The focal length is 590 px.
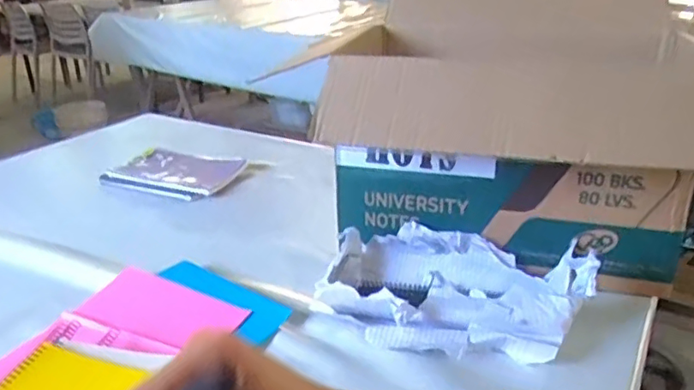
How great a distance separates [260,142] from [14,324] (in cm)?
63.1

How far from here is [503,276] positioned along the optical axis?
740 millimetres

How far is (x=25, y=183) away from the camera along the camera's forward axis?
1161mm

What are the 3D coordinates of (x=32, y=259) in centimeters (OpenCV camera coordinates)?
(-44.4, 9.1, 83.2)

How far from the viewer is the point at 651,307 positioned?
713 millimetres

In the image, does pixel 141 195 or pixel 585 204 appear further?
pixel 141 195

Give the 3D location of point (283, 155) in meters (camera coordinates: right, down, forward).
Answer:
(-0.129, -0.080, 1.186)

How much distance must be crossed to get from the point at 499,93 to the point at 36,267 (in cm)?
66.0

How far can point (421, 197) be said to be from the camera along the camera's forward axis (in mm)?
762

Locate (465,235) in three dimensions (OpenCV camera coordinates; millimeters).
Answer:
(152, 51, 752)

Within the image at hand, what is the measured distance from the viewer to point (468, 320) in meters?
0.650

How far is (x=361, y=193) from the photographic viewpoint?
0.782 metres

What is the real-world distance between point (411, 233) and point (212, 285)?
0.863 ft

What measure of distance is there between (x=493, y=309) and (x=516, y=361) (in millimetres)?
59

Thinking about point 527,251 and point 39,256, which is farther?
point 39,256

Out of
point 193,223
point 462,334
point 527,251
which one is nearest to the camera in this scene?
point 462,334

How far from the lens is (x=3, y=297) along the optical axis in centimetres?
76.9

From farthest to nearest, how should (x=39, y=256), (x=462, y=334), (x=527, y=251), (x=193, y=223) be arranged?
(x=193, y=223), (x=39, y=256), (x=527, y=251), (x=462, y=334)

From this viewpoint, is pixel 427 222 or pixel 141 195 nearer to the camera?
pixel 427 222

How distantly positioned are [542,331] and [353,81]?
369mm

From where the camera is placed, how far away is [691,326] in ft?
6.125

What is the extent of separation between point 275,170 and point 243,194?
9.7 centimetres

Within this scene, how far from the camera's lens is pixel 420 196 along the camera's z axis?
761mm
